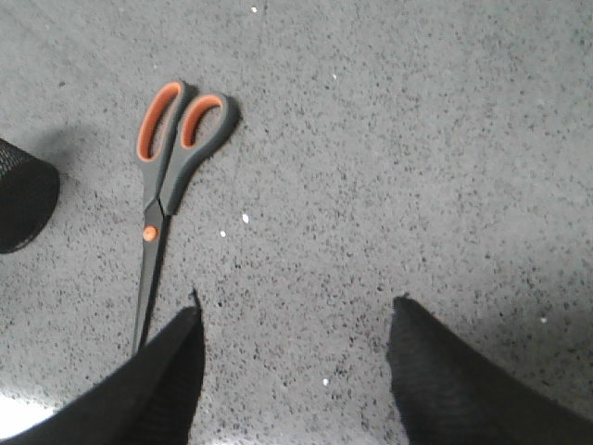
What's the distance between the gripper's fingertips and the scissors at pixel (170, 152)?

Approximately 0.241 meters.

